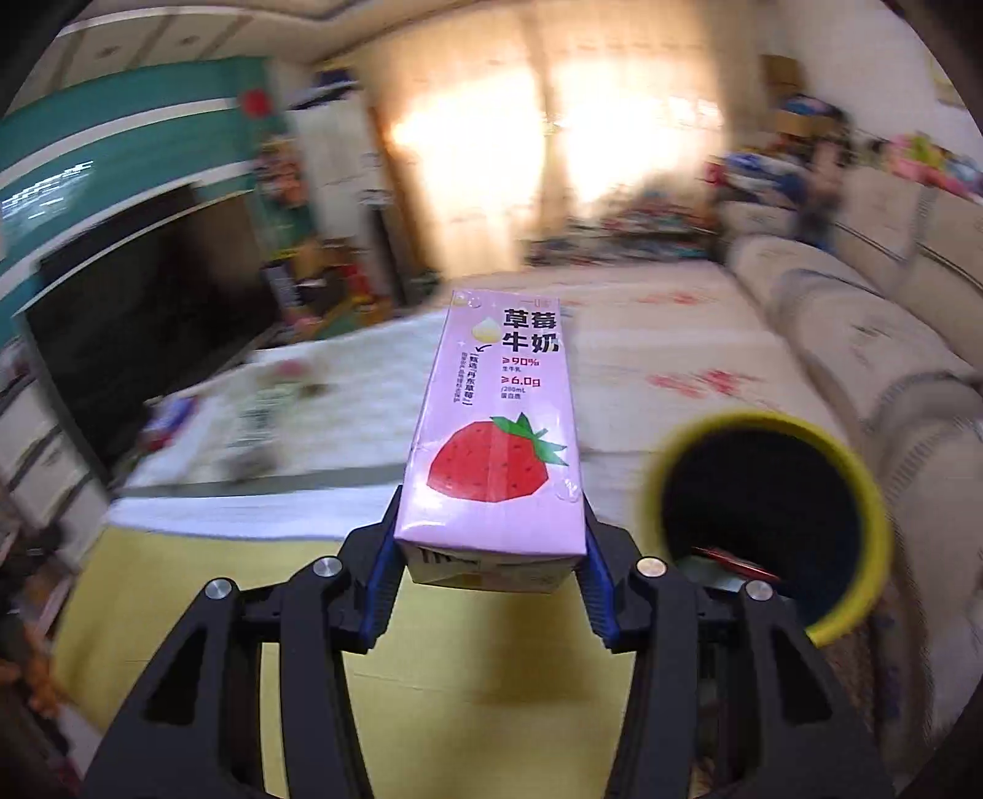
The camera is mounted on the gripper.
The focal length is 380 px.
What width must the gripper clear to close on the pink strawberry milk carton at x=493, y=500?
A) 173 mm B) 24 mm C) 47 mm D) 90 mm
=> C)
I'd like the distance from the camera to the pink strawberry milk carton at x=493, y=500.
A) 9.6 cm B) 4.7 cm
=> A)
